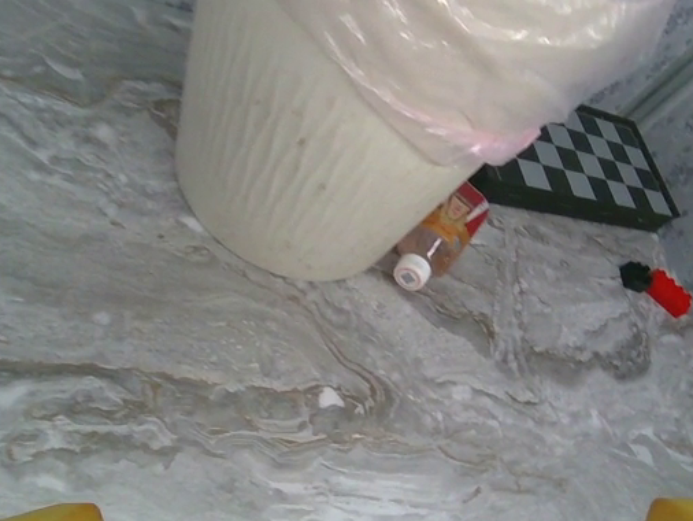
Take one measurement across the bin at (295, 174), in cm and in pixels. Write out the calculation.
Physical size: about 19.5 cm
Edges: (188, 71), (393, 243)
Size in the image = sqrt((393 - 188)^2 + (243 - 71)^2) = 268 px
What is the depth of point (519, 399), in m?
0.525
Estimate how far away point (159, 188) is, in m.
0.446
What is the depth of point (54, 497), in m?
0.322
